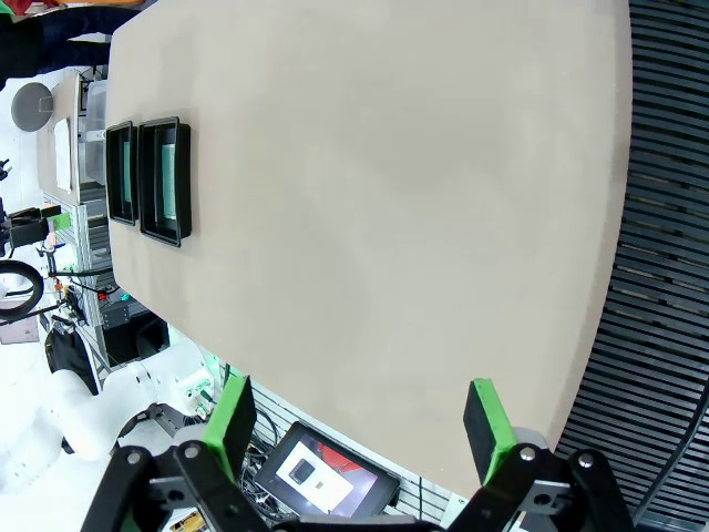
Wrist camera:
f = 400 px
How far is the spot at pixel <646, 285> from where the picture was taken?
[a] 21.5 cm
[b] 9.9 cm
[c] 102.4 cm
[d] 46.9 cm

[a]

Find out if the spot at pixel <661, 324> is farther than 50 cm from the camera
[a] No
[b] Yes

[a]

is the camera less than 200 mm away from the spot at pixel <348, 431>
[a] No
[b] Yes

[a]

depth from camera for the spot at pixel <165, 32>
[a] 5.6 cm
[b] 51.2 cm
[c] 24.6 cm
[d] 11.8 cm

[b]

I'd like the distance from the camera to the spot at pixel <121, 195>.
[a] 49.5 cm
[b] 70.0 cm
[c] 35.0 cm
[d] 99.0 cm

[b]

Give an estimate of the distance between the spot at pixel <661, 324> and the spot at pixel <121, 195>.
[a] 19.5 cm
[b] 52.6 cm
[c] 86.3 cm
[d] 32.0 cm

[c]

